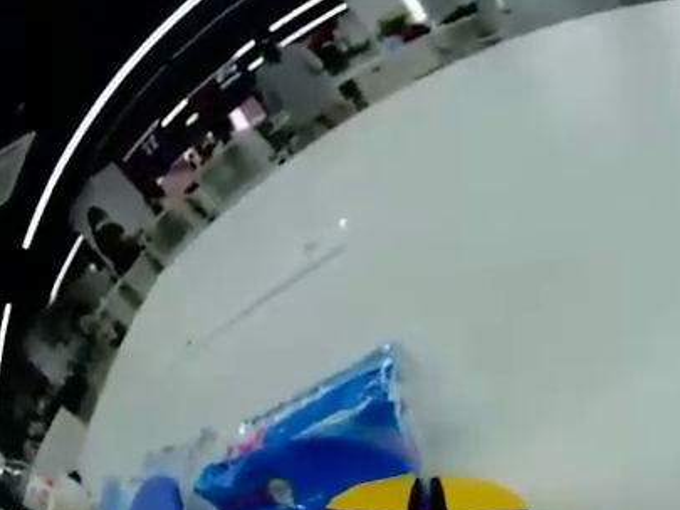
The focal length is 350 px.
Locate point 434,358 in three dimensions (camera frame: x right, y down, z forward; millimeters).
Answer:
(46, 51, 167)

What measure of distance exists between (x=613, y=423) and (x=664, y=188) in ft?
0.484

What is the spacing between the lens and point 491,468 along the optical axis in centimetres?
10.8

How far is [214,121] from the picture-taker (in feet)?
9.091

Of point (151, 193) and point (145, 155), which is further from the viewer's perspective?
point (145, 155)

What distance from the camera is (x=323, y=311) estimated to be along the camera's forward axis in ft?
0.865

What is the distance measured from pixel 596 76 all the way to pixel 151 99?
4.755 meters

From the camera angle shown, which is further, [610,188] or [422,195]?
[422,195]

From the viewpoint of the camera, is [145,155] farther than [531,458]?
Yes

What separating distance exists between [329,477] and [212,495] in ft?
0.241

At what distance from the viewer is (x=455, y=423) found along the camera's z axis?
13.2 centimetres

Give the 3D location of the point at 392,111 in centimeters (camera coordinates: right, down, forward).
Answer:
(8.8, -27.8, 64.2)

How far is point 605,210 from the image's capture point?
16.1cm

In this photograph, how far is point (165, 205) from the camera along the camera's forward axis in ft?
8.063

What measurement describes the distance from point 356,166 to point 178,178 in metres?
2.654

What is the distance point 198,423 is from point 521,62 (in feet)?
2.166

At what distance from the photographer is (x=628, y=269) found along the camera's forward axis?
4.98 inches

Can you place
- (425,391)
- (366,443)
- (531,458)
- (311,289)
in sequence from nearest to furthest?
(531,458) → (366,443) → (425,391) → (311,289)

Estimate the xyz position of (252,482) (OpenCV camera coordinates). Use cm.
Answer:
(-4.9, 10.7, 14.5)

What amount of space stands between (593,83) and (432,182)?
230mm

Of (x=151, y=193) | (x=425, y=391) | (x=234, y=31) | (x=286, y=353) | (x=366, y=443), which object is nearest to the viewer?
(x=366, y=443)

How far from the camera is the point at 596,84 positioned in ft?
0.923

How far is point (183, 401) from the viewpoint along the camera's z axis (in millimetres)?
317
